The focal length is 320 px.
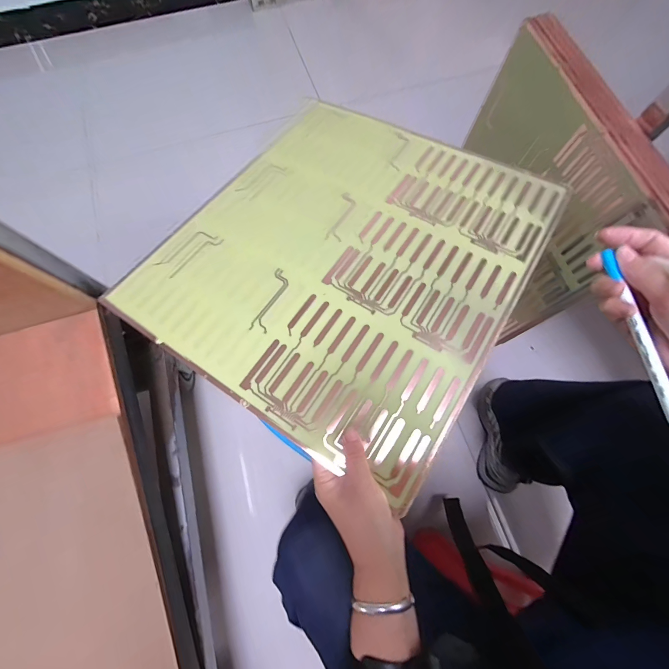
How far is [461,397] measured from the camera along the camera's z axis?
1.116 feet

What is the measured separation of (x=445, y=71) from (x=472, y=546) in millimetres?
1727

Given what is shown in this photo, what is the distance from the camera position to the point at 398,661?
0.245 metres

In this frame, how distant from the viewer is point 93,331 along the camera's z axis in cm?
46.3

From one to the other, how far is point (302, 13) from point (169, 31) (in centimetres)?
58.8

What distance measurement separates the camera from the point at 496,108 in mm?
609

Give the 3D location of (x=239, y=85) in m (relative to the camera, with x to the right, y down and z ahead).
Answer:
(-0.446, -1.161, 1.485)

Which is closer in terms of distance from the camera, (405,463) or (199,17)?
(405,463)

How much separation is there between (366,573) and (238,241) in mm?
400

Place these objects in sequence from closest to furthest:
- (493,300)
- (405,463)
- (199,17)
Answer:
(405,463), (493,300), (199,17)

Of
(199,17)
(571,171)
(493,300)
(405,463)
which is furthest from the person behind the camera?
(199,17)

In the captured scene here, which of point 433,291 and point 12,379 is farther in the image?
point 12,379

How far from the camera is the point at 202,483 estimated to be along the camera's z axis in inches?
29.33

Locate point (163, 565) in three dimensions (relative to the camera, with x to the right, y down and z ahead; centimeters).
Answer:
(-23.9, 32.3, 44.5)

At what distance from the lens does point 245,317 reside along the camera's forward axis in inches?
15.09

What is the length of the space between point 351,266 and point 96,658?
63.0cm

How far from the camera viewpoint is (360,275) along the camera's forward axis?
1.313ft

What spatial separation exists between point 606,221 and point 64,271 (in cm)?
77.3

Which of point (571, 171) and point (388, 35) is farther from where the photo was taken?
point (388, 35)

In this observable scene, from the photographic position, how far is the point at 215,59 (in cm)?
142.4

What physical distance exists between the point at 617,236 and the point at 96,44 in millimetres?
1965

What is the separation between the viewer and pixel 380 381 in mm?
350

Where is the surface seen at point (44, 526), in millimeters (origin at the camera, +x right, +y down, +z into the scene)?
(-394, 261, 432)
